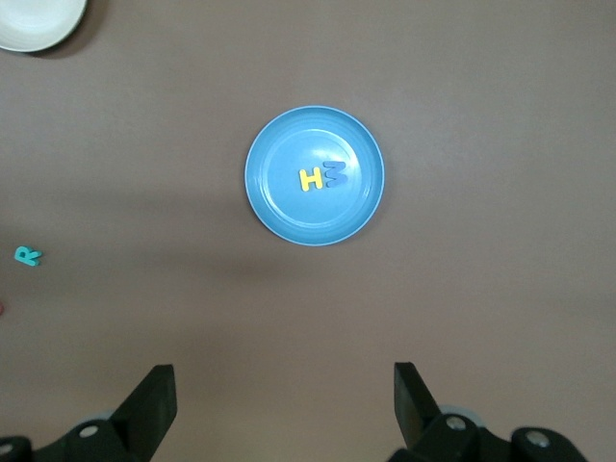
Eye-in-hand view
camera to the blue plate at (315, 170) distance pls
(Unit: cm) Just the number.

54.3

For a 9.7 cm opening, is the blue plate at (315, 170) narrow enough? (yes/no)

no

